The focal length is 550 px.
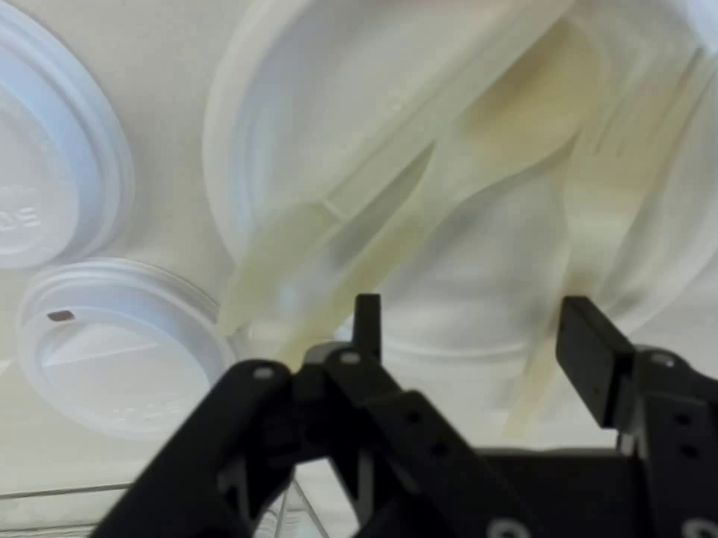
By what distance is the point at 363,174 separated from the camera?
16.3cm

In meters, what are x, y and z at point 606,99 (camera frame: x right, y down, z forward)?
(0.065, -0.045, 0.143)

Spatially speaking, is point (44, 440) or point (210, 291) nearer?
point (210, 291)

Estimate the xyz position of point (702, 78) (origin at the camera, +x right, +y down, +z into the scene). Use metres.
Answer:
(0.086, -0.048, 0.137)

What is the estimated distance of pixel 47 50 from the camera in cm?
15.3

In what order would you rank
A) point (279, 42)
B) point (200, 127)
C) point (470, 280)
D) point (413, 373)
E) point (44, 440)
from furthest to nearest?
point (44, 440) > point (413, 373) > point (470, 280) > point (200, 127) > point (279, 42)

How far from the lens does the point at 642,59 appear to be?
0.137 m

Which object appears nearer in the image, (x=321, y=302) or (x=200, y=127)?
(x=200, y=127)

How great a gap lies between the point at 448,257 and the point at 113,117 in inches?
4.49

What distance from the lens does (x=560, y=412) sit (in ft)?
0.757

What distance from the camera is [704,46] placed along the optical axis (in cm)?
13.3

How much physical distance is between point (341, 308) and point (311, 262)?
0.019 meters

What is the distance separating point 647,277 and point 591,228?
2.7cm

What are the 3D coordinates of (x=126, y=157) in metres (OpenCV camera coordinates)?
(-0.073, -0.035, 0.175)

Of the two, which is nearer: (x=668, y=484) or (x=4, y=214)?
(x=668, y=484)

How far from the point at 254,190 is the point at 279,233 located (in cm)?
1.5

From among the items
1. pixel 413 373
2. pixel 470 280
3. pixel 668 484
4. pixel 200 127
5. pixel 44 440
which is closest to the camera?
pixel 668 484

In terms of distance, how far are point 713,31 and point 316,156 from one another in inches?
4.22

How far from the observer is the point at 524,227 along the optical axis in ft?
0.580

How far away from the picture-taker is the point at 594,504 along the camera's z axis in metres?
0.084

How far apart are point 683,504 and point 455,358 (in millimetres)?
141

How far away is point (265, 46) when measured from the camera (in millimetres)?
142

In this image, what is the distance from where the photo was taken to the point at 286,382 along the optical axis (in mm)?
116
